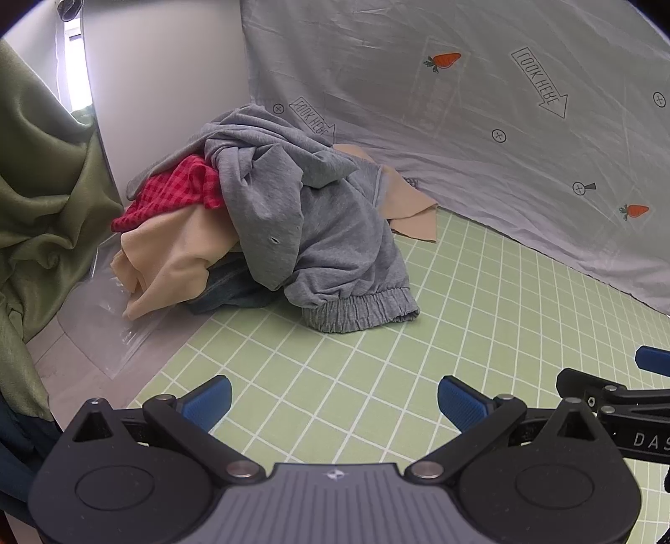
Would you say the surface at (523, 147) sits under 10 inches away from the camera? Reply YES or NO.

NO

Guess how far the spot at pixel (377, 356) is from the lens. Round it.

approximately 13 inches

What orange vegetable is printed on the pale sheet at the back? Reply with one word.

Carrot

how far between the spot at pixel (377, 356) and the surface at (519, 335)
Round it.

approximately 8 inches

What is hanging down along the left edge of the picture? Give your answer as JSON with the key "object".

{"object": "green curtain or draped cloth"}

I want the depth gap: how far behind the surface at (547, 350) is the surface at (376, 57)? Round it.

approximately 4 inches

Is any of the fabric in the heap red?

Yes, there is a red checked piece of fabric on the left side of the heap.

